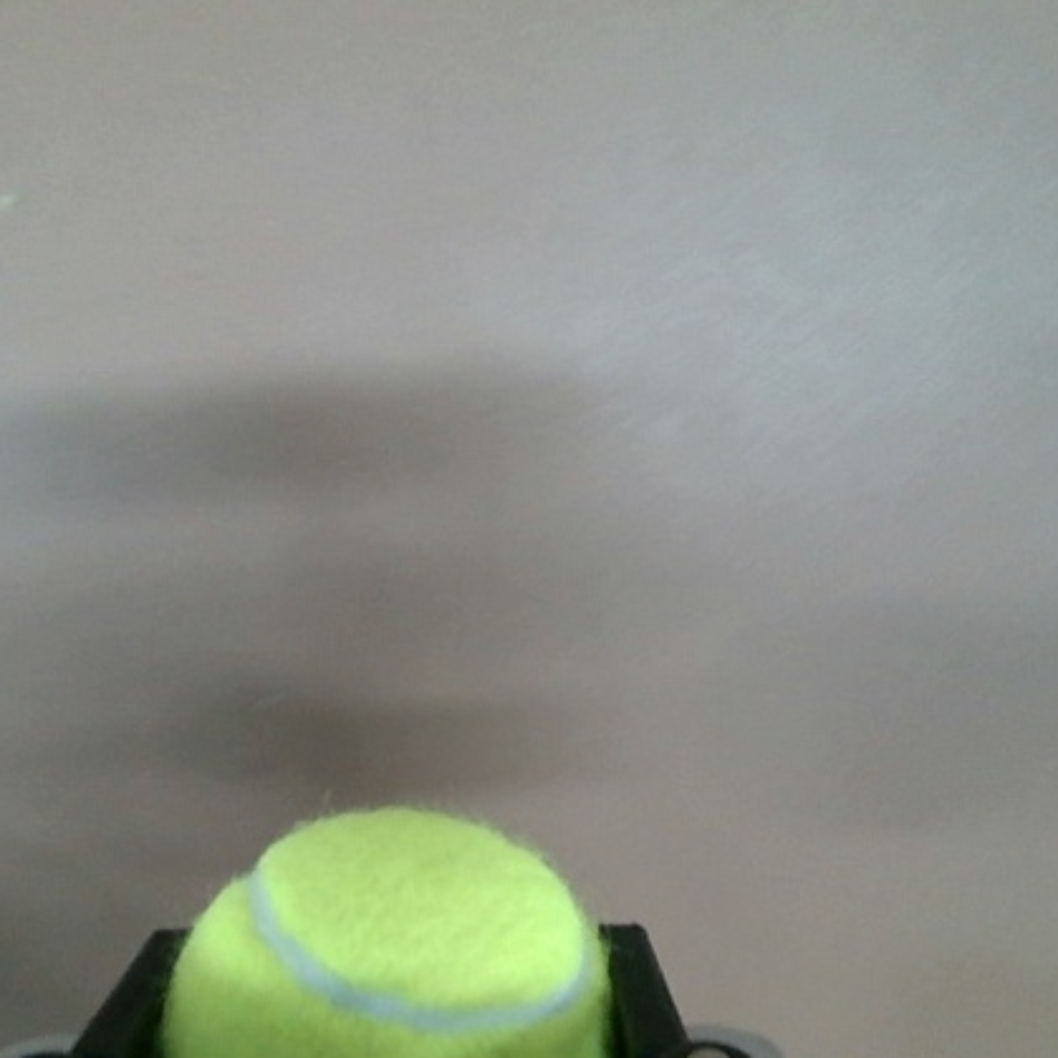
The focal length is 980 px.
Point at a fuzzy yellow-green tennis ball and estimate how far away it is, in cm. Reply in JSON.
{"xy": [387, 1023], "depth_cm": 11.0}
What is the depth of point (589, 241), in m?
0.26
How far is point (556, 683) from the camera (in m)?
0.29
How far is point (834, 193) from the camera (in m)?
0.25
